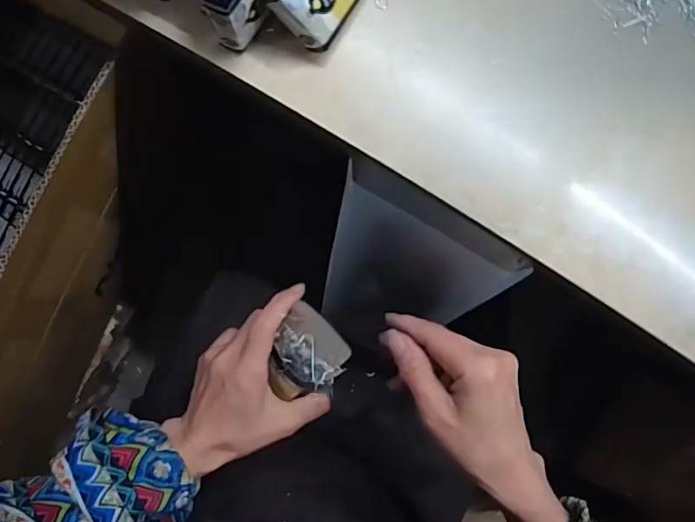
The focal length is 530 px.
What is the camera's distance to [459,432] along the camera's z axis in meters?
0.30

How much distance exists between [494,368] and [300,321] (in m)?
0.14

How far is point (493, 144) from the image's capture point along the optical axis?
0.35 meters

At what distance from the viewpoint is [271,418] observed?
37.1 centimetres

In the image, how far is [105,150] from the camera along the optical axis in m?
0.43

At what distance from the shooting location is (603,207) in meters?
0.35

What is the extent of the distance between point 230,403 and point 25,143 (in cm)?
45.5

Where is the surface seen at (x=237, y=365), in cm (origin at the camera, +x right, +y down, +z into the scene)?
(-7.8, 7.4, 36.3)

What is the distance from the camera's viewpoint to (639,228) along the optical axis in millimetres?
358

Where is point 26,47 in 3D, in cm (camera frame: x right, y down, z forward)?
(-38.6, -24.1, 50.6)

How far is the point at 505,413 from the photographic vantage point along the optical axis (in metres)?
0.30

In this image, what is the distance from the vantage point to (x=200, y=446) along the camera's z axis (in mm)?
361

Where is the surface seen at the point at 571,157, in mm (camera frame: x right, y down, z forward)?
(162, -72, 353)

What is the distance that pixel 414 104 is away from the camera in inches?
13.42
